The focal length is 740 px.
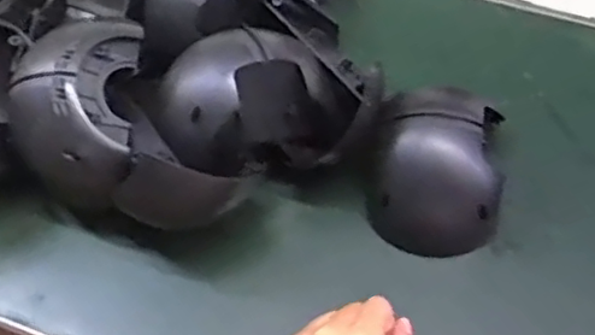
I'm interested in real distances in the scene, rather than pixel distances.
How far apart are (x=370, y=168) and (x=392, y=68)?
0.126 metres

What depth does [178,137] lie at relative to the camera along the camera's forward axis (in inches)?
18.29

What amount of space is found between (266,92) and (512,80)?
0.214m

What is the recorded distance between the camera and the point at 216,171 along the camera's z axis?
0.464 metres

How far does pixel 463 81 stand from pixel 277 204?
18.4 cm

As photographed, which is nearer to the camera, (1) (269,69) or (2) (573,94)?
(1) (269,69)

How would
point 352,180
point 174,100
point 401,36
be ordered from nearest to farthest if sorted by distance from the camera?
point 174,100 < point 352,180 < point 401,36

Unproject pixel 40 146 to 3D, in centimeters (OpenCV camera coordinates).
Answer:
(-16.7, -1.4, 49.6)

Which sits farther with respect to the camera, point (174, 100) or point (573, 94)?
point (573, 94)

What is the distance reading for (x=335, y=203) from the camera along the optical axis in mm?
525

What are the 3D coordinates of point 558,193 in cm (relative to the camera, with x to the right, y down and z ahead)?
(19.0, 1.9, 53.0)

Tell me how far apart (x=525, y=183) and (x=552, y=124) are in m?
0.061

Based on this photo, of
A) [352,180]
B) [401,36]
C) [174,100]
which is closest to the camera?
[174,100]

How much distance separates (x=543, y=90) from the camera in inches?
22.63

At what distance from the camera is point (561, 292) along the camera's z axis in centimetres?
49.6

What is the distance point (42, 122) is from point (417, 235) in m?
0.255

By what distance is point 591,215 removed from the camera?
1.708ft

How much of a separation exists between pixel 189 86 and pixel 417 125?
0.154 m

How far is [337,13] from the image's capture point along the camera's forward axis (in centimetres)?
64.6

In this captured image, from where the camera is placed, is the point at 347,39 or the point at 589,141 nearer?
the point at 589,141

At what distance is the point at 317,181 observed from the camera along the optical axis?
0.533 metres

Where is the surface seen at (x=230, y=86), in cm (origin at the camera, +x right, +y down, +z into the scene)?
(-4.2, -5.1, 46.8)

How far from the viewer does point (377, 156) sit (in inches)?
20.32
